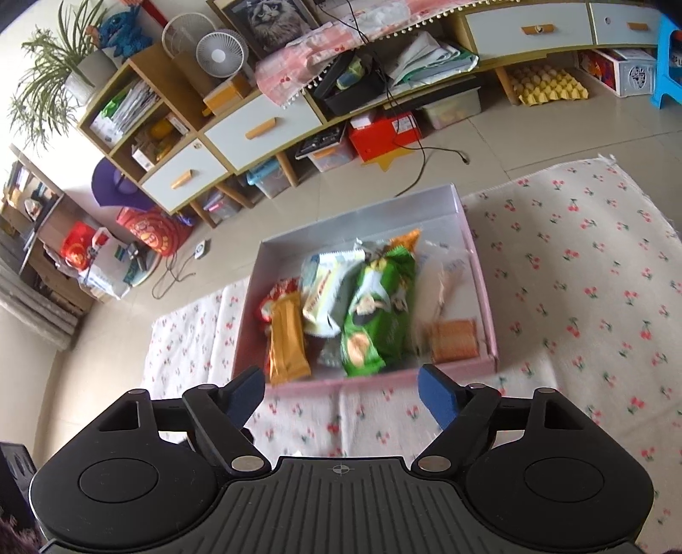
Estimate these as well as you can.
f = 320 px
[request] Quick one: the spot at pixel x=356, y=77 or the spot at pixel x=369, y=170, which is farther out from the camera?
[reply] the spot at pixel x=369, y=170
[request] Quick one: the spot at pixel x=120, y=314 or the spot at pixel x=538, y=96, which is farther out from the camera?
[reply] the spot at pixel x=120, y=314
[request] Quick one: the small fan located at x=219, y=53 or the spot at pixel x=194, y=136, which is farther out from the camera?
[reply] the spot at pixel x=194, y=136
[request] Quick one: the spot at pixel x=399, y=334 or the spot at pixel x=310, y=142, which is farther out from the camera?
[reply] the spot at pixel x=310, y=142
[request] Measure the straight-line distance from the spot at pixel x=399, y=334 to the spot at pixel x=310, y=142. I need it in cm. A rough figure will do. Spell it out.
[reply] ninety-five centimetres
